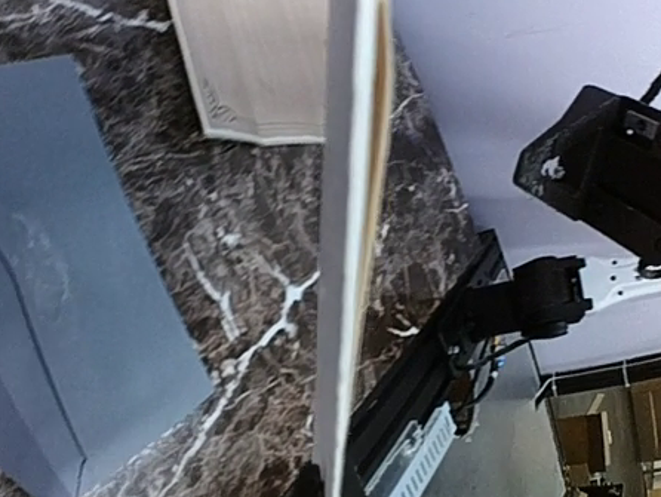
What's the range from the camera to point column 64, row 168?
~25 cm
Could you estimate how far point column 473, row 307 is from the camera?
~59 cm
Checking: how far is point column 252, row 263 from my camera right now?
~35 cm
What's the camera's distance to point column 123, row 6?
~30 cm
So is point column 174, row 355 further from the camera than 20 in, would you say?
no
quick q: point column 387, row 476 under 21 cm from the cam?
no
